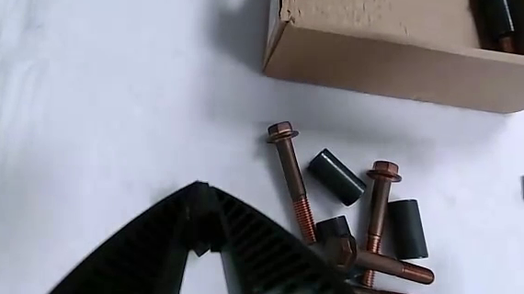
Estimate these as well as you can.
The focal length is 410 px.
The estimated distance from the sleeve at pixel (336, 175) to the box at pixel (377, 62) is 7.0 centimetres.
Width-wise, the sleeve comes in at 1.8 centimetres.
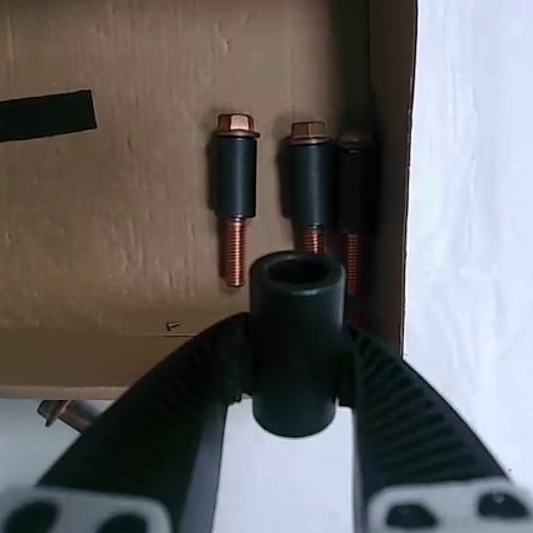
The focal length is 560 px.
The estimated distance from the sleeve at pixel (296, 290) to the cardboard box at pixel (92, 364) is 13.0 centimetres.
